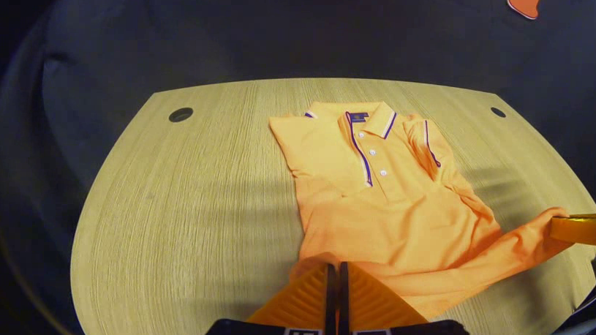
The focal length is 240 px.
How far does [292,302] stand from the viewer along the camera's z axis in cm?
9.7

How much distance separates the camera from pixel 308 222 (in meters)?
0.28

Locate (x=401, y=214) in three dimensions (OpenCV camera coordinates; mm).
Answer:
(133, 70, 276)

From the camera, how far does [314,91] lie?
0.52 m

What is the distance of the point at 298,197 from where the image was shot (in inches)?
11.80

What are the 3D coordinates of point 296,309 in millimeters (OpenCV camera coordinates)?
(-4, 75, 91)

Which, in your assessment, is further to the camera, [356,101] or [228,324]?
[356,101]

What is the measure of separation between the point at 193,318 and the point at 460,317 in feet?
0.99

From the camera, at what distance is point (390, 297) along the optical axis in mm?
95

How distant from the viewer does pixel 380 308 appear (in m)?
0.09

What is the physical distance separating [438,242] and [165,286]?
0.34 meters

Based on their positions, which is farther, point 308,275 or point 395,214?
point 395,214

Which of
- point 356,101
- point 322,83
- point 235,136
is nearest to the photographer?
point 235,136

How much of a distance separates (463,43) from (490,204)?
0.51m

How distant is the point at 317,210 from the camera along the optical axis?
285 mm

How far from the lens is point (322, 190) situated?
0.30m

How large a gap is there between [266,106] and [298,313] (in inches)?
17.62

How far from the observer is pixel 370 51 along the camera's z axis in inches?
19.28

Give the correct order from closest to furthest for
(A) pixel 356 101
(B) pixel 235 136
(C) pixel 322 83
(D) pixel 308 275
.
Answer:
(D) pixel 308 275 < (B) pixel 235 136 < (A) pixel 356 101 < (C) pixel 322 83

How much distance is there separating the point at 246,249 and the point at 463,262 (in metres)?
0.27

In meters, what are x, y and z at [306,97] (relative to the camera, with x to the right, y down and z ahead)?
(0.014, -0.175, 0.497)

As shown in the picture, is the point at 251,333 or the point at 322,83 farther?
the point at 322,83

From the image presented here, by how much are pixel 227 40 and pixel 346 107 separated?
0.33 m
